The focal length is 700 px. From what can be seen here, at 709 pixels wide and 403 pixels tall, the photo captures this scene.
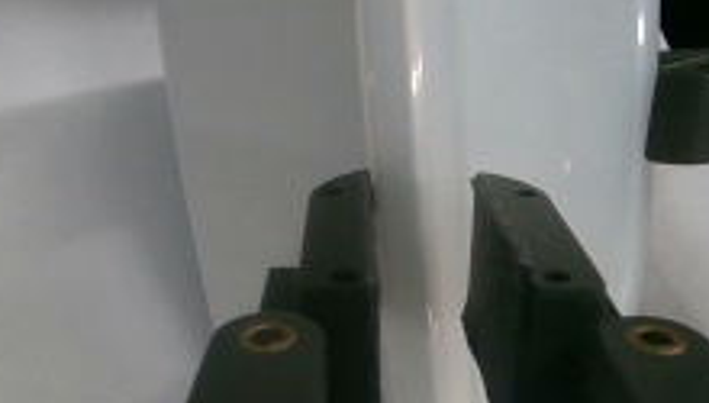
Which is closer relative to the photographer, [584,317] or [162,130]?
[584,317]

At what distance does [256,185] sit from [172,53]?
0.114ft

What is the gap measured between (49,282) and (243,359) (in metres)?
0.090

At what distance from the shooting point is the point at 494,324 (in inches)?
3.52

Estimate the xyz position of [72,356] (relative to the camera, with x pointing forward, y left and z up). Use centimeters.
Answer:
(14.0, 5.7, -3.1)

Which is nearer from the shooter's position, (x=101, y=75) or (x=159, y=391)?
(x=159, y=391)

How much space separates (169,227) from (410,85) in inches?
3.24

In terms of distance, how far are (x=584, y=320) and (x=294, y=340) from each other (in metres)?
0.032

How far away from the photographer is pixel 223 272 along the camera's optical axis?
0.163 m

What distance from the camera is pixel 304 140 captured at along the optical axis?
134 millimetres

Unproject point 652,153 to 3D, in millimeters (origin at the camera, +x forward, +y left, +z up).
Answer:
(187, -80, 13)

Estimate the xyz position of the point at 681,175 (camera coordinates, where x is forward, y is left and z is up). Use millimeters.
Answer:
(443, -210, 16)

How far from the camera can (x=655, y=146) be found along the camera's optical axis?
7.31 inches

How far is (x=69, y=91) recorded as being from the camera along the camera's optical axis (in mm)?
163

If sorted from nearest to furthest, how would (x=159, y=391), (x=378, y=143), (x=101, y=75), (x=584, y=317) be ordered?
(x=584, y=317) → (x=378, y=143) → (x=159, y=391) → (x=101, y=75)

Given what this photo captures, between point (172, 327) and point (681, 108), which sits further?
point (681, 108)

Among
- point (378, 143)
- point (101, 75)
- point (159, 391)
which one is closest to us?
point (378, 143)

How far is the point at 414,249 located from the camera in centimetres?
11.5

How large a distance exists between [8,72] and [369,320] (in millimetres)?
114

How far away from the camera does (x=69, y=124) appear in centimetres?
16.0

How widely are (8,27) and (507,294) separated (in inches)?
5.12

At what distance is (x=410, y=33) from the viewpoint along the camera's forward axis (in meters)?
0.108

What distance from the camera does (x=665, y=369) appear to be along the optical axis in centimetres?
6.6
